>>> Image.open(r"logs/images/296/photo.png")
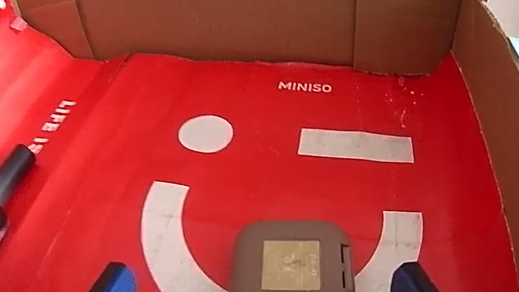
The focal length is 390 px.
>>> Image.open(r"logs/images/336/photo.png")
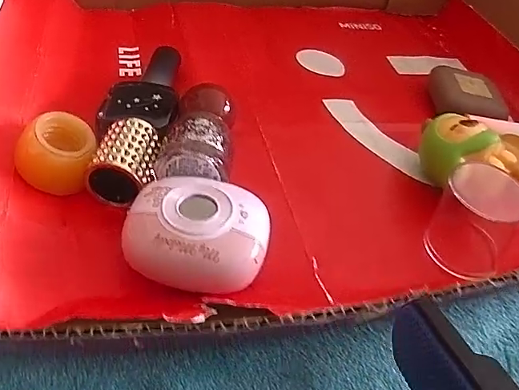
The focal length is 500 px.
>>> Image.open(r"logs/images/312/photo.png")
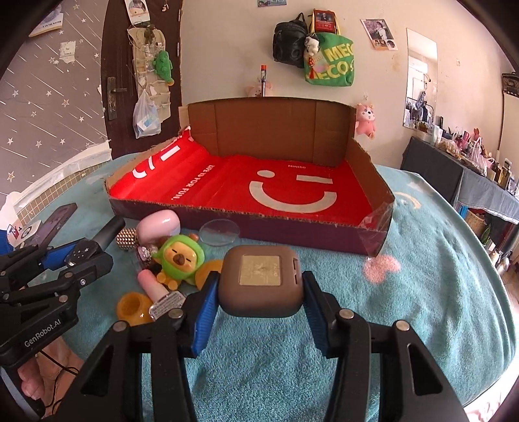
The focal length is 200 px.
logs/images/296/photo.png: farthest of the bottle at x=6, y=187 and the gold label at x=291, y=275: the bottle
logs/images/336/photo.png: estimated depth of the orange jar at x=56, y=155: 19 centimeters
